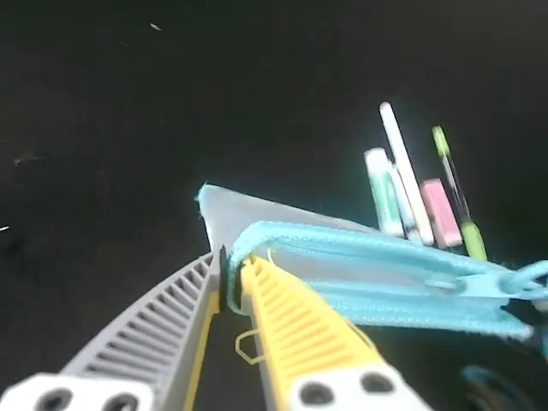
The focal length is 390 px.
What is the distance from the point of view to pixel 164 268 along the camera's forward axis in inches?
12.43

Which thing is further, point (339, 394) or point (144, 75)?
point (144, 75)

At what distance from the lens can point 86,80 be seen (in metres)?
0.362

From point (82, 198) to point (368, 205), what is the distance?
0.801 feet

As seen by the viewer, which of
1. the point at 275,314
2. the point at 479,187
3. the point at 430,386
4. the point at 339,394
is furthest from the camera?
the point at 479,187

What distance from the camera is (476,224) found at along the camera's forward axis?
1.069ft

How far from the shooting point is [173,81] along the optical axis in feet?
1.195

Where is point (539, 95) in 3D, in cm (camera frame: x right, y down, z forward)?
(26.9, -10.1, 37.9)

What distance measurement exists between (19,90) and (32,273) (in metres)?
0.170

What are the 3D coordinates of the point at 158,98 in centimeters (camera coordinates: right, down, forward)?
(-9.7, -9.3, 35.9)

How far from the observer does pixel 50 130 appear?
1.140 ft

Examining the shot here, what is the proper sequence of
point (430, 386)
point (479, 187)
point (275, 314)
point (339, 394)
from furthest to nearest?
point (479, 187), point (430, 386), point (275, 314), point (339, 394)

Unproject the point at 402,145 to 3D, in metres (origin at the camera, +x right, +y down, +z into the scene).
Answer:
(0.122, -0.048, 0.342)

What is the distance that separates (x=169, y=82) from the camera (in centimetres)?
36.4

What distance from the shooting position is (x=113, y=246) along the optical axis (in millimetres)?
322

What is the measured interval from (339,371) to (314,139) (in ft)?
0.944

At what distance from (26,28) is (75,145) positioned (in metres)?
0.140

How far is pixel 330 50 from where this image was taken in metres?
0.384

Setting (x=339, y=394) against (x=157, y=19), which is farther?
(x=157, y=19)

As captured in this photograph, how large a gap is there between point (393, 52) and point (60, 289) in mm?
369

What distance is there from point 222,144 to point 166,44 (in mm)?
119

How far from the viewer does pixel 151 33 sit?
382 mm
